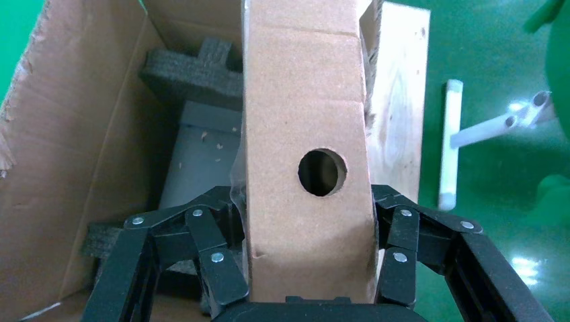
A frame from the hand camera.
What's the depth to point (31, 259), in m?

0.293

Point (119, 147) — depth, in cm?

39.1

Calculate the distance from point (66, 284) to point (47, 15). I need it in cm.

29.5

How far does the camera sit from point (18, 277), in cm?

28.2

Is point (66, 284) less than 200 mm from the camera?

No.

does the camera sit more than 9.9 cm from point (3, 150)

Yes.

